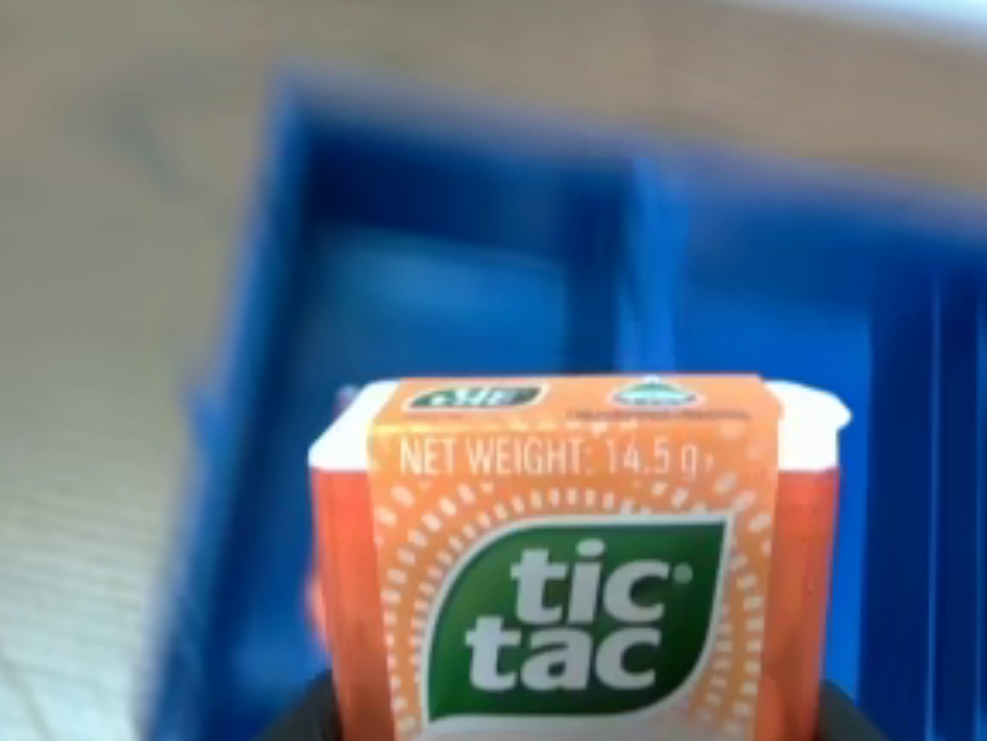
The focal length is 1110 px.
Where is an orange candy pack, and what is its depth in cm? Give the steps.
Location: (574, 523)
Opposite edges: (334, 665), (817, 665)
Size in the image = 817 − 334 = 483 px
Actual size ≈ 3.3 cm
Distance from the camera = focal length × actual size ÷ size in the image = 1110 × 3.3 ÷ 483 = 7.6 cm
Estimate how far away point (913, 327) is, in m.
0.341
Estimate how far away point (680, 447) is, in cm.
7.2
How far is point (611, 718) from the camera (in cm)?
7.5
